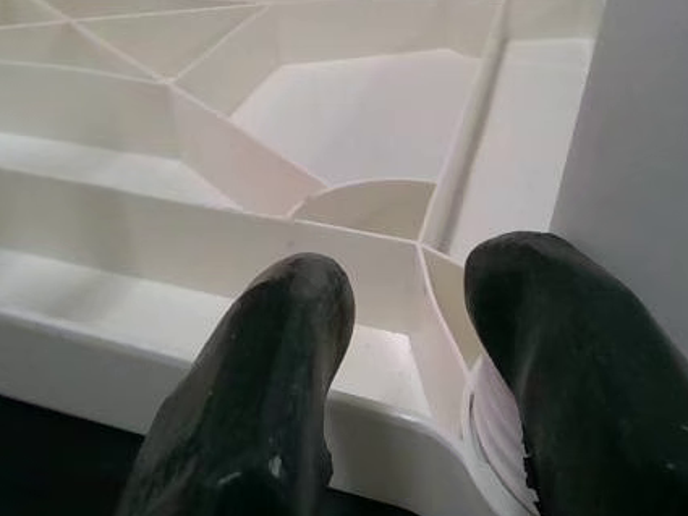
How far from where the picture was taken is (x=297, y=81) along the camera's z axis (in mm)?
277

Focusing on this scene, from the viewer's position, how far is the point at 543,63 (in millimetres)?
275

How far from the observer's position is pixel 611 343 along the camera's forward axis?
0.222 ft

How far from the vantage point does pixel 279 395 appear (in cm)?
6.5

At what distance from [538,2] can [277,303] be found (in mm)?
279

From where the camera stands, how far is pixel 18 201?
0.535 feet

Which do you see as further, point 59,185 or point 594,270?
point 59,185

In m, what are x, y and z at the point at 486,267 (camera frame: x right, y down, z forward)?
(0.020, 0.001, 0.094)

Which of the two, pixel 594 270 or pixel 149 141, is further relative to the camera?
pixel 149 141

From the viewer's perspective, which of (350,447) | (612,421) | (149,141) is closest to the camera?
(612,421)

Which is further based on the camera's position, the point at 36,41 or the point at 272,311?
the point at 36,41

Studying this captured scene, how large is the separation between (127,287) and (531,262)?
0.398ft

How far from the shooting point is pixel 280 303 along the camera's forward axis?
0.255 feet

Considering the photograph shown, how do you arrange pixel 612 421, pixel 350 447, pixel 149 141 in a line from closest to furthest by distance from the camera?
pixel 612 421 → pixel 350 447 → pixel 149 141

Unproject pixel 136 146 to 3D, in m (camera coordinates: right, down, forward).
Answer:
(-0.069, -0.038, 0.217)

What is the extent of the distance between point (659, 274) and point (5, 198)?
5.87 inches

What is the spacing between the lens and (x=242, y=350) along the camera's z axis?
7.0 centimetres

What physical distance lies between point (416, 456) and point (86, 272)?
107 millimetres

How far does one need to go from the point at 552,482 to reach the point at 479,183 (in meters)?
0.127

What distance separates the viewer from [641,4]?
0.237 ft

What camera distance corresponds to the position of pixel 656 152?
0.252ft

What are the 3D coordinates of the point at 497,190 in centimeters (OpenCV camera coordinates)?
(4.4, -2.0, 18.5)
